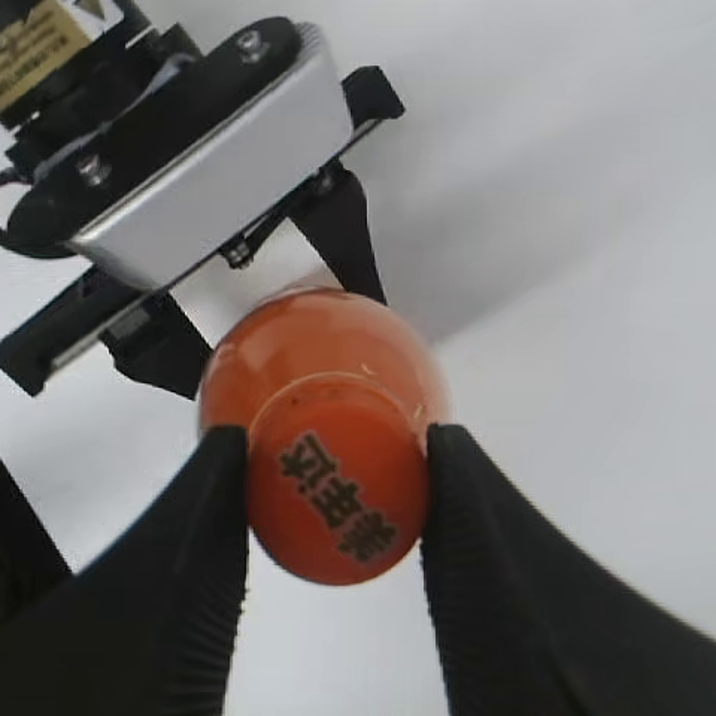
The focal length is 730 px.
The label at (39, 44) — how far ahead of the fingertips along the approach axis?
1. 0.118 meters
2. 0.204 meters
1. 0.118 meters

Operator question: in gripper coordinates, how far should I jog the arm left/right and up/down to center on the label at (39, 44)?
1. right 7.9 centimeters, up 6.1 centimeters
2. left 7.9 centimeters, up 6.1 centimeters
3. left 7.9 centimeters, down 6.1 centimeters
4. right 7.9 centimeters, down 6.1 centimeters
2. left 7.9 centimeters, up 6.1 centimeters

